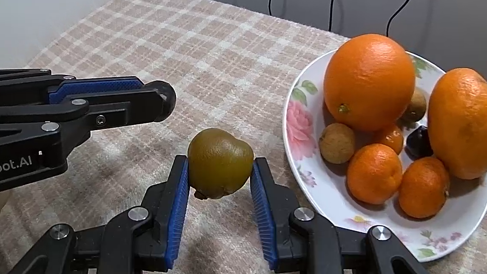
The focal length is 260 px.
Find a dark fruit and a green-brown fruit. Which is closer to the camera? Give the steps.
Dark fruit: pixel (417, 147), depth ~ 14.6 cm
Green-brown fruit: pixel (219, 160), depth ~ 10.9 cm
Compare the depths: 10.9 < 14.6
Answer: green-brown fruit
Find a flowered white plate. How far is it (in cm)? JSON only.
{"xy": [301, 108], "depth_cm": 17.4}
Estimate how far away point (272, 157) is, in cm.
18.2
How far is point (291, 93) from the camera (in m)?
0.175
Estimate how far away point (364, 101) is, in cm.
13.8
